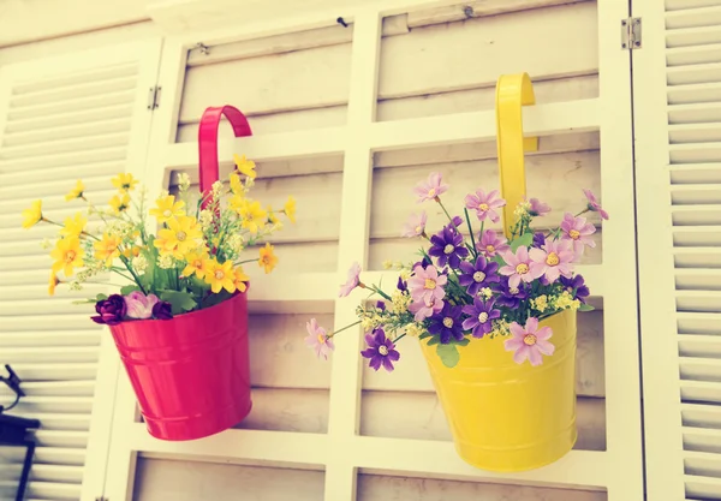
**Question:** For this image, determine the depth of the yellow hanging bucket. Round it. Answer in a sentence.
**Answer:** Seen from the camera, the yellow hanging bucket lies at a depth of 62 cm.

**Question:** Given the spot at 222,355 and the pink flower at 530,343, return the one closer to the camera. Answer in a sentence.
**Answer:** Looking at the spot at 222,355 and the pink flower at 530,343, the camera sits closer to the pink flower at 530,343.

**Question:** Camera-to-hanging flower pot at 490,309 range? Round it. Answer in a sentence.
**Answer:** The estimated depth of the hanging flower pot at 490,309 from the camera is 60 cm.

**Question:** What's the length of the vector from the hanging flower pot at 490,309 to the yellow flower at 179,236? Round it. Answer in a sentence.
**Answer:** The actual distance between the hanging flower pot at 490,309 and the yellow flower at 179,236 is close to 24 cm.

**Question:** The pink flower at 530,343 to the yellow hanging bucket at 489,373, how far? Round it. Answer in a sentence.
**Answer:** distance from the pink flower at 530,343 to the yellow hanging bucket at 489,373 is roughly 4 cm

